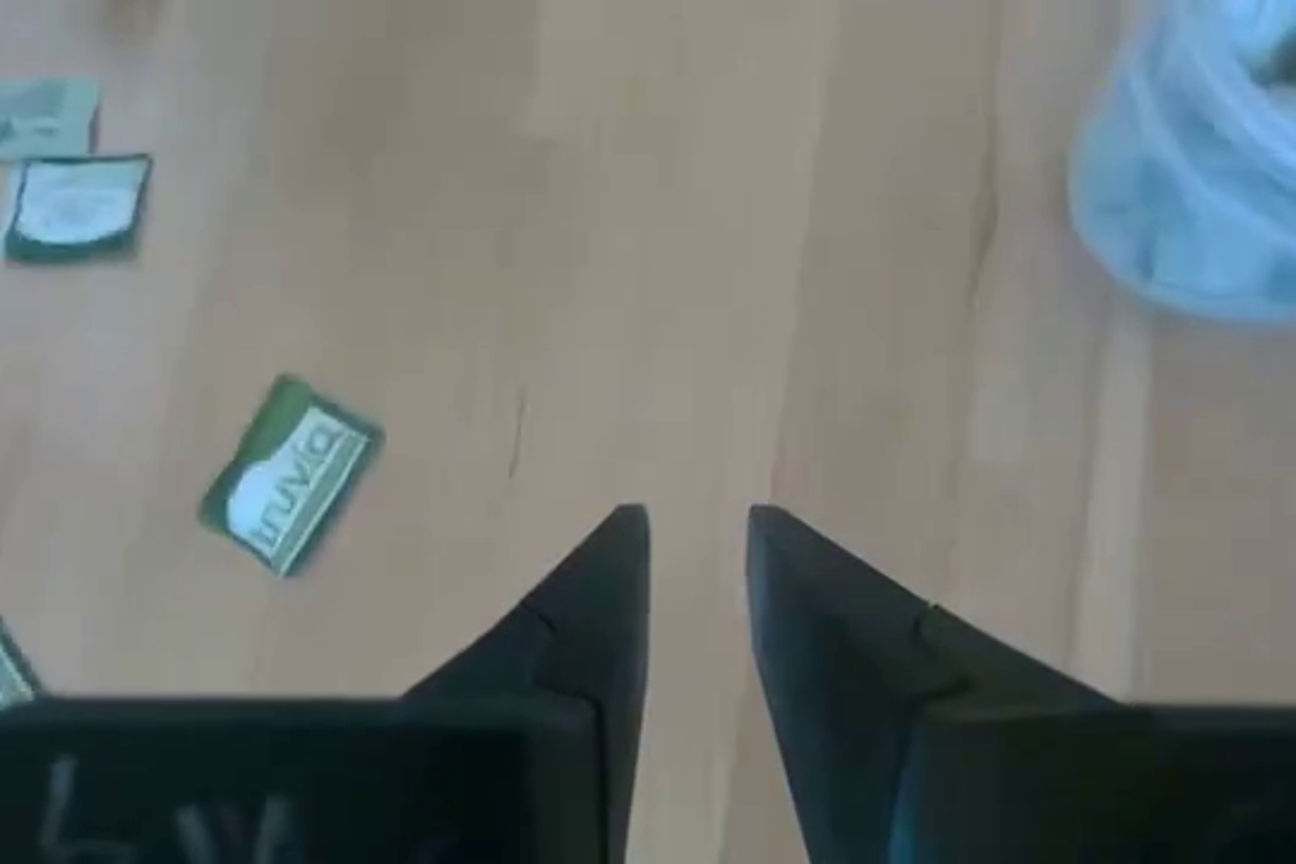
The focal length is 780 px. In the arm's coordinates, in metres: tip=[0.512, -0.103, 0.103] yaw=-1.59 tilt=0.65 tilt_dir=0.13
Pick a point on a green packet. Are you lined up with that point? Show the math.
Green packet: at (310, 445)
Where the gripper would land if lowered vertically: (700, 606)
Offset right in the picture ≈ -0.116 m
Offset up in the picture ≈ 0.049 m
Picture right, in the arm's axes = (cos(yaw), sin(yaw)) = (cos(-1.59), sin(-1.59)) = (-0.019, -1.000)
Picture up, in the arm's axes = (-sin(yaw), cos(yaw)) = (1.000, -0.019)
Move = offset right × picture right + offset up × picture up = -0.116 × (-0.019, -1.000) + 0.049 × (1.000, -0.019) = (0.051, 0.115) m
Target = tip + move = (0.512, -0.103) + (0.051, 0.115) = (0.563, 0.012) m
Distance to move = √(0.051² + 0.115²) = 0.126 m
Lined up (within 0.02 m)? 0.126 ≥ 0.02, so no
